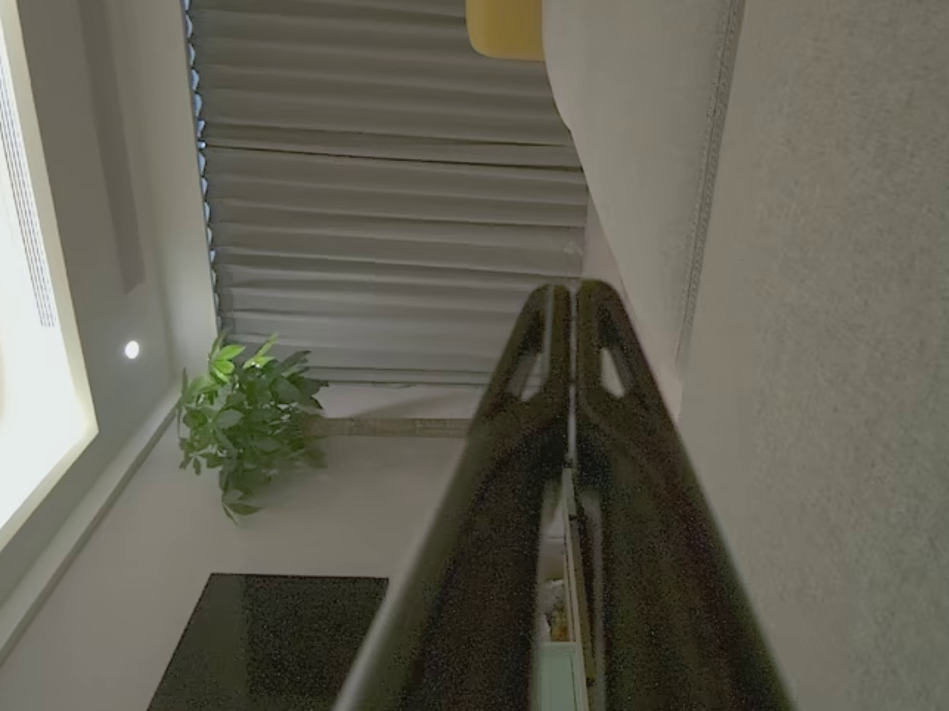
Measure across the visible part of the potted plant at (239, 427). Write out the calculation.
True size ≈ 61.6 cm
Edge pixels: (179, 427), (315, 427)
Size in the image = 315 - 179 = 136 px
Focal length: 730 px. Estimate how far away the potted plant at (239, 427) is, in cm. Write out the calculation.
Distance = focal length * true size / size in the image = 730 * 61.6 / 136 = 330.6 cm
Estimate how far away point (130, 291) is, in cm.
367.8
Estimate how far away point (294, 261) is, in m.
4.032
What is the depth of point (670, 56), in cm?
63.8
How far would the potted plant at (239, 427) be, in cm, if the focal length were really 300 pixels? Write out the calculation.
Distance = focal length * true size / size in the image = 300 * 61.6 / 136 = 135.9 cm
